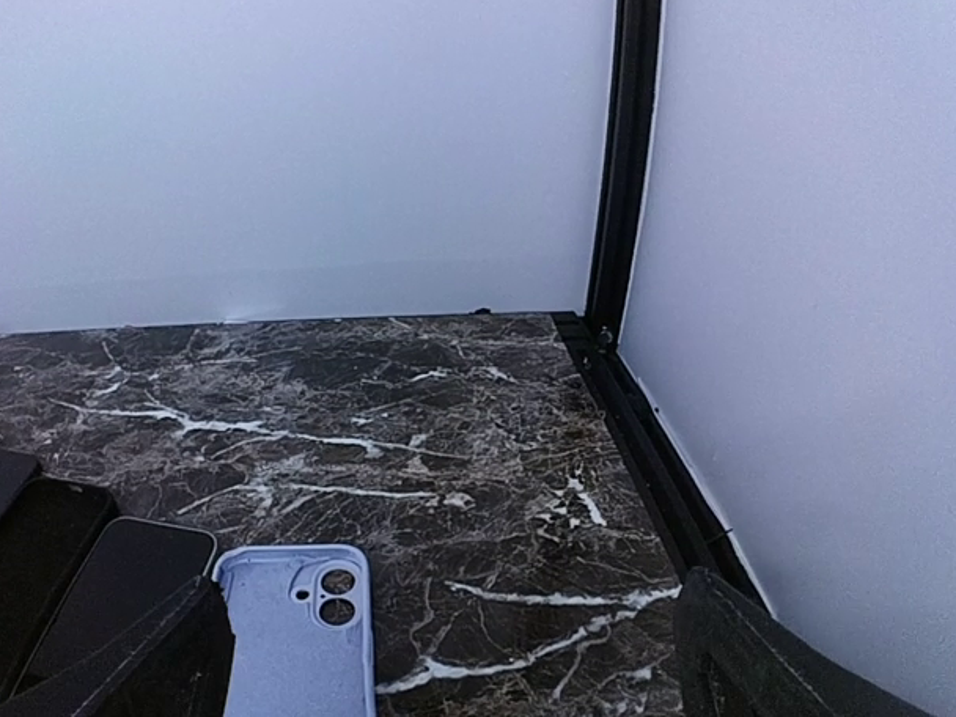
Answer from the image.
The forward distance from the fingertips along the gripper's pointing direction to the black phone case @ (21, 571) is 6.8 cm.
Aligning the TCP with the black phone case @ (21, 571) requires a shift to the left.
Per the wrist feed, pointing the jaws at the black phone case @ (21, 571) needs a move down.
